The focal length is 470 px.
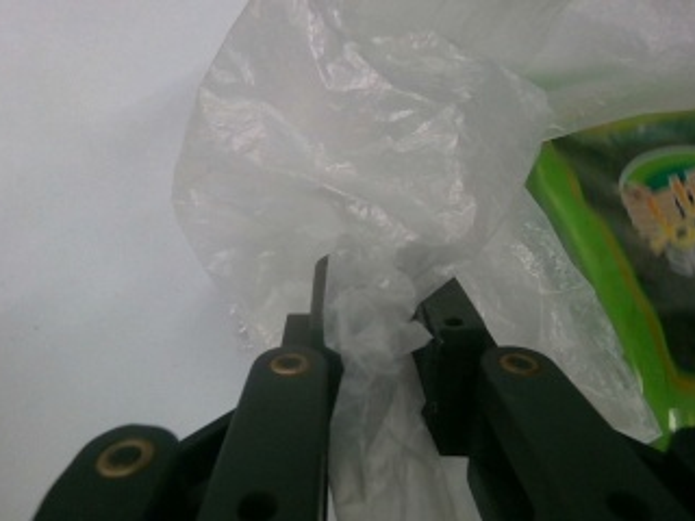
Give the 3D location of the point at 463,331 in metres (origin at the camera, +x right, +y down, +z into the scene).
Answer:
(0.019, 0.012, 0.078)

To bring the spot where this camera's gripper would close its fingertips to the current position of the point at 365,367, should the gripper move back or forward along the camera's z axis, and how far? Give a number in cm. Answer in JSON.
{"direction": "back", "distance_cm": 3.2}

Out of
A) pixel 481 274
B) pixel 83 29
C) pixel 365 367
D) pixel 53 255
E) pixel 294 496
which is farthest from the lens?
pixel 83 29

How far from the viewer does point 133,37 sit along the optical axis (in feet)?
0.584

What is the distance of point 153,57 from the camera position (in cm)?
17.6

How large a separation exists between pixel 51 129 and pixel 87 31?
0.046 meters

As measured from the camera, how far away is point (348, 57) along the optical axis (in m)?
0.150

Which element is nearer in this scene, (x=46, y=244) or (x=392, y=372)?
(x=392, y=372)

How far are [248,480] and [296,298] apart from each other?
0.071 m

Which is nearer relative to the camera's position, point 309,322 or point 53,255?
point 309,322

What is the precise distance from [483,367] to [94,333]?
11.7 centimetres

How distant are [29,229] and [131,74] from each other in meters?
0.068

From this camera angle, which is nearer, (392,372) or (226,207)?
(392,372)

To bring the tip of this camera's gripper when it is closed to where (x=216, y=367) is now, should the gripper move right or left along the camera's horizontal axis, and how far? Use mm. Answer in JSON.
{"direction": "left", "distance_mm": 45}

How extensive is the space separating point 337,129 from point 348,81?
18 millimetres

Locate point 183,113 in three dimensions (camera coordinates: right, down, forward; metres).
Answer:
(-0.060, -0.053, 0.169)

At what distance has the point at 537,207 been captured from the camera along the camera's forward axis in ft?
0.432

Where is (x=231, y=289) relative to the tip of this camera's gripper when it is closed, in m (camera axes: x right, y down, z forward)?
(-0.040, 0.001, 0.025)

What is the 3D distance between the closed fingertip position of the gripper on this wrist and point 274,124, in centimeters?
6.2

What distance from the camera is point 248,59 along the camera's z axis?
147 mm

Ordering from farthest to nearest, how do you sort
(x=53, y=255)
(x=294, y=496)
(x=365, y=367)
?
(x=53, y=255) > (x=365, y=367) > (x=294, y=496)

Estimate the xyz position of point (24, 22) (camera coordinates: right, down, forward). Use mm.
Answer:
(-123, -91, 175)

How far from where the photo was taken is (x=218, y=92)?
146 mm

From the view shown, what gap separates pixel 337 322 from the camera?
3.36 inches

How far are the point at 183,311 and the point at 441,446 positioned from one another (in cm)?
9.3

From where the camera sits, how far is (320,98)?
0.473 ft

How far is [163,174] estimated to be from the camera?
159 mm
